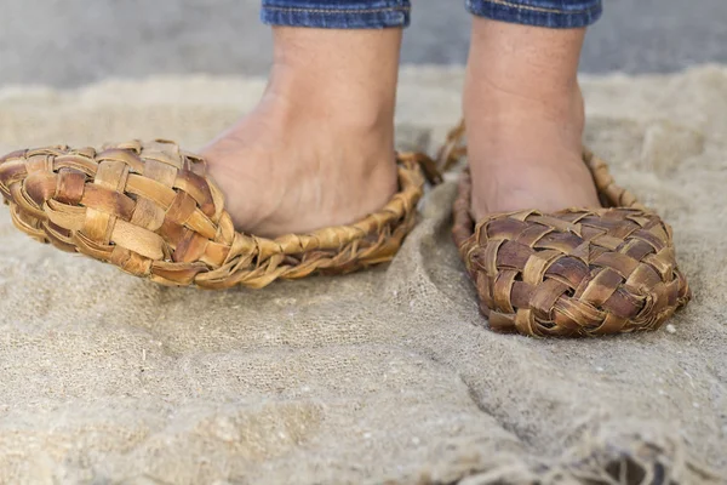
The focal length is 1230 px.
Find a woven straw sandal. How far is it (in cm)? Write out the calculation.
Pixel: (570, 261)
Endpoints: (453, 234), (688, 290)
Apparent size = sqrt((688 - 453)^2 + (290 - 234)^2) = 242 px
Actual size ≈ 13.0 cm
Depth = focal length * actual size / apparent size = 1230 * 13.0 / 242 = 66.1 cm
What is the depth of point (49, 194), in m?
0.656
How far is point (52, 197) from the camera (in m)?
0.657
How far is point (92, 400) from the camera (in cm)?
63.1
